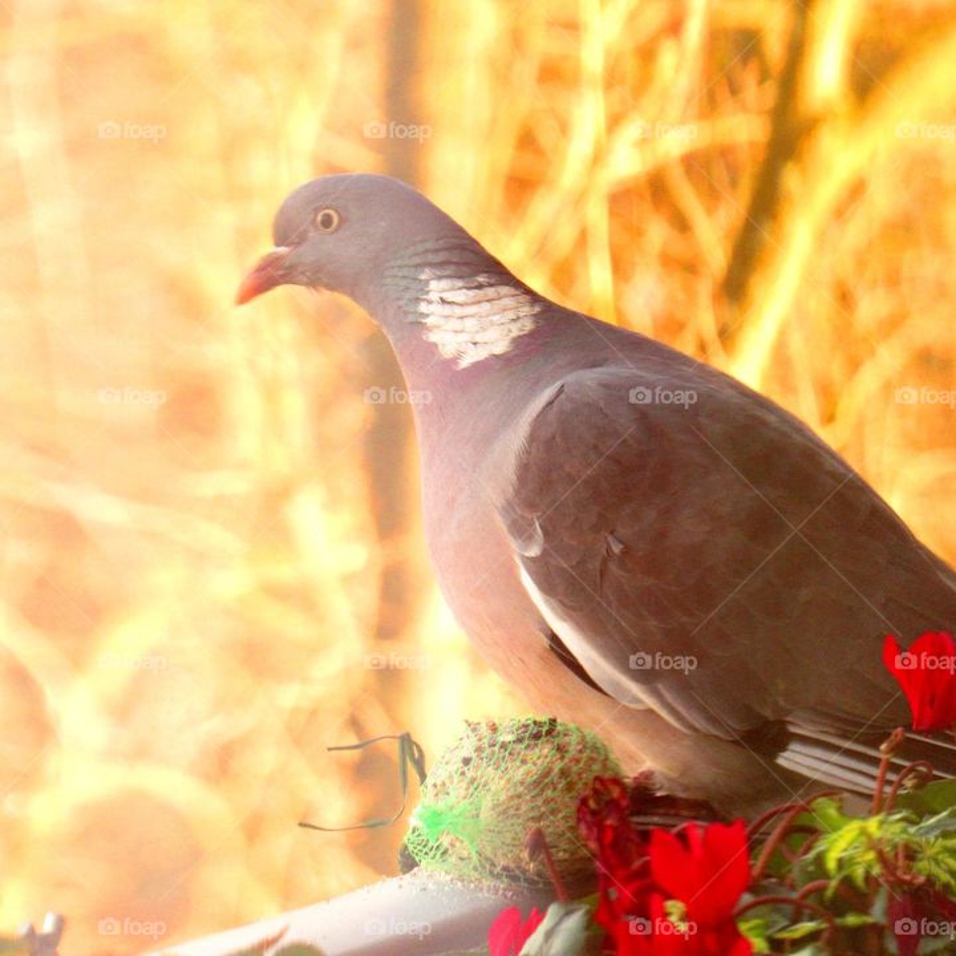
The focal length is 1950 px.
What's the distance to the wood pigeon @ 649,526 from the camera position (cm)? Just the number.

69.3

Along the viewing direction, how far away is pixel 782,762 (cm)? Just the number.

69.6

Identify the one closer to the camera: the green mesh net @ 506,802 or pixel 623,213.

green mesh net @ 506,802

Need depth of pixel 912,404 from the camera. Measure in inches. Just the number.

32.8

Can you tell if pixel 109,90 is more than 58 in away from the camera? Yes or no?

No

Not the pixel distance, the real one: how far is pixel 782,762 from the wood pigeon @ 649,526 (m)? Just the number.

0.097

